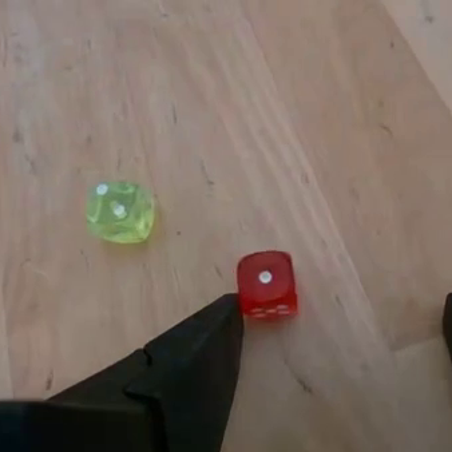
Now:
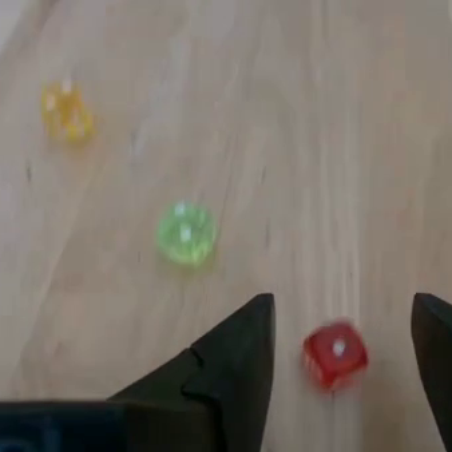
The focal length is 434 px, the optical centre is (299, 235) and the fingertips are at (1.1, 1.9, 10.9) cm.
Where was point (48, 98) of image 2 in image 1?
out of view
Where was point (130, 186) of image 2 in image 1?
[38, 188]
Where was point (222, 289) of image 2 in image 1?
[187, 252]
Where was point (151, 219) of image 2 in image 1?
[77, 211]
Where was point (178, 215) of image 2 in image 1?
[103, 195]
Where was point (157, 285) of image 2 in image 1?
[114, 275]
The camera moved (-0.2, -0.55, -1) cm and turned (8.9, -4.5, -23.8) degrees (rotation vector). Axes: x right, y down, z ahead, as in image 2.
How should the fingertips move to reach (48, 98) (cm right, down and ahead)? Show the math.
Same point in image 1: out of view, so can't triangulate
Depth ~ 14.6 cm
Right of the camera = (x - centre x) * depth / focal length = (48 - 299) * 14.6 / 434 = -8.4 cm
Down from the camera = (y - centre y) * depth / focal length = (98 - 235) * 14.6 / 434 = -4.6 cm
Offset = (right, down, depth) - fingertips = (-8.4, -4.6, 14.6) - (1.1, 1.9, 10.9) = (-9.5, -6.5, 3.7) cm
Would closing now pinch that exact spot? no
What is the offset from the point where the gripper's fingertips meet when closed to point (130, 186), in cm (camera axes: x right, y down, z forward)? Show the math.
Same point in image 1: (38, 188)
Lens distortion: small
Corrected for the turn = (38, 188) rotated by (-8.9, 4.5, 23.8) degrees = (111, 166)
Parallax in y = 166 - 186 = -20 px
Pixels from centre = 166 - 235 = -69 px
Depth = (focal length * move down - pixels from centre * move ahead) / parallax = (434 * (-0.55) - (-69) * (-1)) / (-20) = (-238.7 - 69) / (-20) = -307.7 / (-20) = 15.4 cm
Right of the camera = (x - centre x) * depth / focal length = (130 - 299) * 15.4 / 434 = -6.0 cm
Down from the camera = (y - centre y) * depth / focal length = (186 - 235) * 15.4 / 434 = -1.7 cm
Offset = (right, down, depth) - fingertips = (-6.0, -1.7, 15.4) - (1.1, 1.9, 10.9) = (-7.1, -3.6, 4.5) cm
Would closing now pinch that exact spot? no
